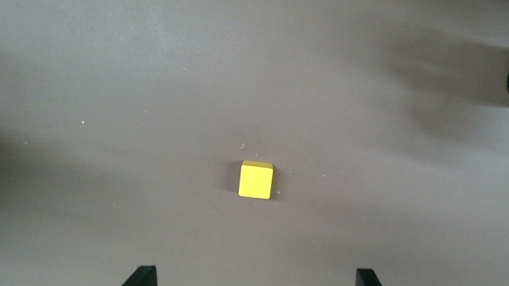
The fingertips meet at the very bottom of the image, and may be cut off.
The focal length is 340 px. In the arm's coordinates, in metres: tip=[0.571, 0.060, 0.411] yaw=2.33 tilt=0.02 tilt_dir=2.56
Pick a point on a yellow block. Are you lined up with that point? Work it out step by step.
Yellow block: pixel (255, 180)
Spot straight below the gripper: (268, 161)
Offset right in the image ≈ -0.021 m
Offset up in the image ≈ -0.025 m
Image right, in the arm's axes = (cos(yaw), sin(yaw)) = (cos(2.33), sin(2.33)) = (-0.688, 0.725)
Image up, in the arm's axes = (-sin(yaw), cos(yaw)) = (-0.725, -0.688)
Move = offset right * image right + offset up * image up = -0.021 * (-0.688, 0.725) + (-0.025) * (-0.725, -0.688) = (0.033, 0.002) m
Goal = tip + move = (0.571, 0.060) + (0.033, 0.002) = (0.604, 0.062) m
Distance to move = sqrt(0.033^2 + 0.002^2) = 0.033 m
Lined up (within 0.02 m)? 0.033 >= 0.02, so no
